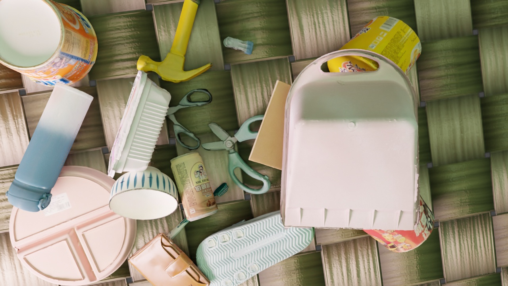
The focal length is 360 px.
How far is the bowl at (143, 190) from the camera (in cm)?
64.9
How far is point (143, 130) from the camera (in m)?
0.59
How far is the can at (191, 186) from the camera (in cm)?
66.2
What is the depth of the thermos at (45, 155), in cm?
62.6
